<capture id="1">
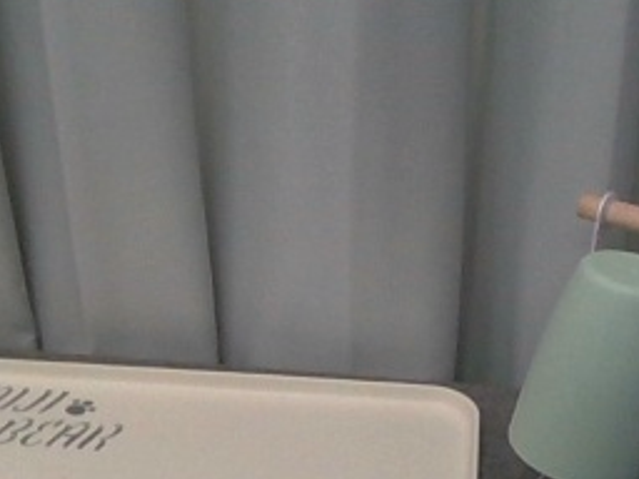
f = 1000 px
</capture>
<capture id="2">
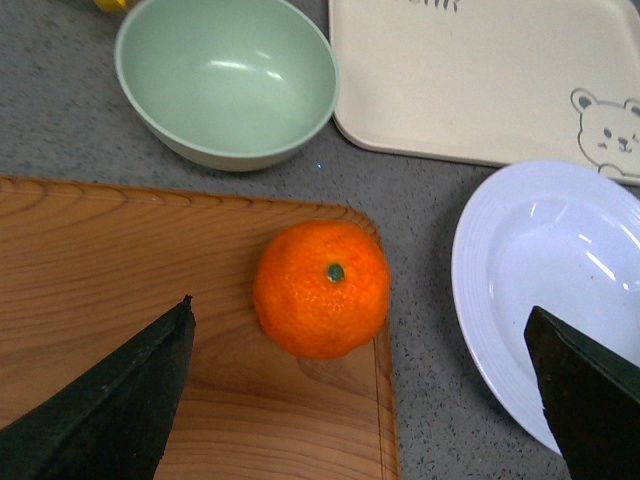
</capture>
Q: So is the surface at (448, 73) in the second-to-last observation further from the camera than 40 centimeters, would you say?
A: Yes
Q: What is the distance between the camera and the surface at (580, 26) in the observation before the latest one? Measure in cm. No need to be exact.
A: 61 centimeters
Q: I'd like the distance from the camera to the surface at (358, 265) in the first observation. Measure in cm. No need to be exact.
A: 68 centimeters
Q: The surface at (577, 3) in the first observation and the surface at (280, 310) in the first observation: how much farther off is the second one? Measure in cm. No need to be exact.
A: 11 centimeters
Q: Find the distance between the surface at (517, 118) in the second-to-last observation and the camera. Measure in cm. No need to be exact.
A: 66 centimeters
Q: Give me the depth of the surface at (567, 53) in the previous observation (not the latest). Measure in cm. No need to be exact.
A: 62 centimeters
